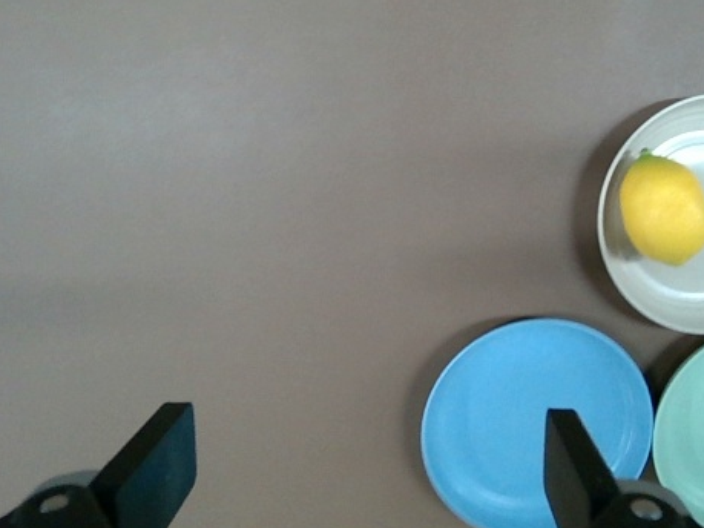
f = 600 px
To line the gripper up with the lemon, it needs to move 0.199 m to the right.
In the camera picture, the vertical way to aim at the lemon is up.
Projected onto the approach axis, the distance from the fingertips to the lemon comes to 0.279 m.
